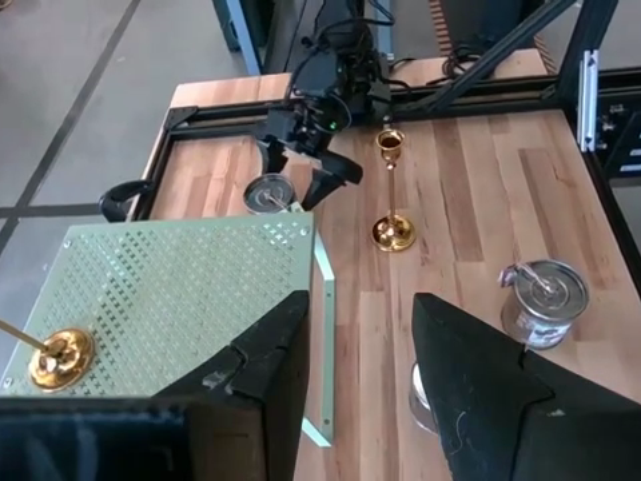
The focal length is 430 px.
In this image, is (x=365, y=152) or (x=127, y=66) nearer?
(x=365, y=152)

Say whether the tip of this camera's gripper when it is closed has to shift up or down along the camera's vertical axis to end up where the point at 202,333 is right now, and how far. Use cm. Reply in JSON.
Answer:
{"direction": "down", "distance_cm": 7.5}

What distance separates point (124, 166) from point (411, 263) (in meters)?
1.896

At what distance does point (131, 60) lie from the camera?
2.664m

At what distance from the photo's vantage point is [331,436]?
0.507 m

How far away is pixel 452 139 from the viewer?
0.760 metres

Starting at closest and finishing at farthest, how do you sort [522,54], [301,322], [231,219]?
[301,322] < [231,219] < [522,54]

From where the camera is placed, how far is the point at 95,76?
2.615 metres

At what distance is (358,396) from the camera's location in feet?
1.744

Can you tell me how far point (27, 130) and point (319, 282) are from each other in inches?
98.12

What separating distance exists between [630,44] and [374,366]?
249.6 cm

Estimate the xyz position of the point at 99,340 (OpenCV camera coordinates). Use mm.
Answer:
(-233, 105, 454)

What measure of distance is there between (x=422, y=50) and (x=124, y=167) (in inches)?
65.51

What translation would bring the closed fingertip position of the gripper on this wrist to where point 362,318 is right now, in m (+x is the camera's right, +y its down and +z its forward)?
(0.047, 0.087, 0.482)

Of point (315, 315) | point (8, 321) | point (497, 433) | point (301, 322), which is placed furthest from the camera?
point (8, 321)

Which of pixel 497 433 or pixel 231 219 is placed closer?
pixel 497 433

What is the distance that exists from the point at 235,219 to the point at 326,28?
28.6cm

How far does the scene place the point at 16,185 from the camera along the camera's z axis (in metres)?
2.149

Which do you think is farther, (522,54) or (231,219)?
(522,54)

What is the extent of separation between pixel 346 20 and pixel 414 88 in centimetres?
26.7

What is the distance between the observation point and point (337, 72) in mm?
563

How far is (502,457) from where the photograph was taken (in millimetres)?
64

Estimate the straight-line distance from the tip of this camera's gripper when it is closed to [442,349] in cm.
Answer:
2.8

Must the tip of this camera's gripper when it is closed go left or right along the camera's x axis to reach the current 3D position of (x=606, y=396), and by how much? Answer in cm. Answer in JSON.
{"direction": "right", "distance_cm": 2.9}

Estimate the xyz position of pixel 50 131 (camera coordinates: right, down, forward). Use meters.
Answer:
(-1.485, -0.598, 2.367)

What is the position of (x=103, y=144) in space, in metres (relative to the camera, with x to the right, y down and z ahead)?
(-1.126, -0.495, 2.242)

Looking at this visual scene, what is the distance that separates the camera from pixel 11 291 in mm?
1764
